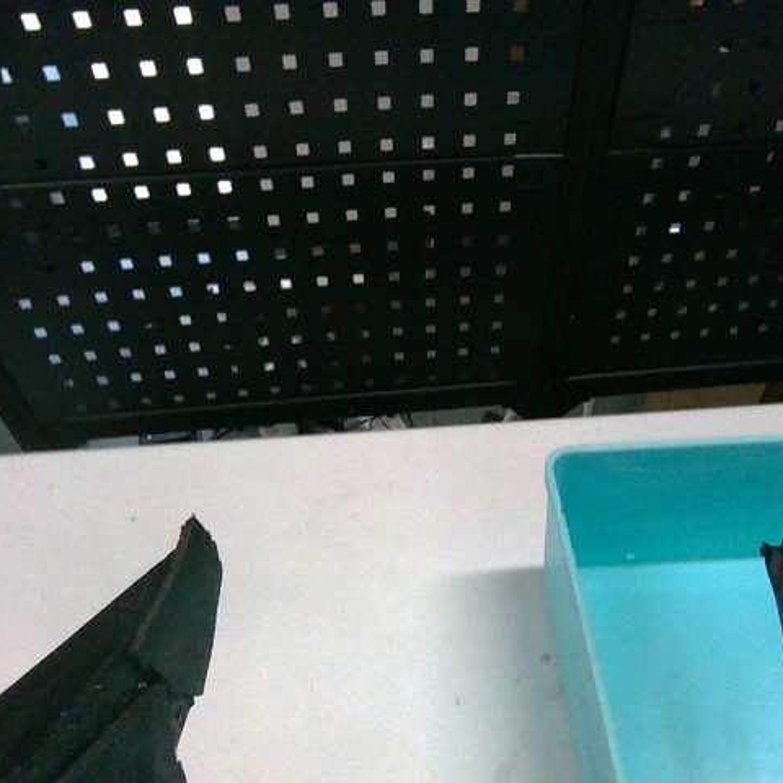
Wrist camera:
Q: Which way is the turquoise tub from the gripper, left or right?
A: right
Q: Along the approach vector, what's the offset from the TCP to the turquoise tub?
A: 14.9 centimeters
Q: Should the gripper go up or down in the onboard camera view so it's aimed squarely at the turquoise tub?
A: down
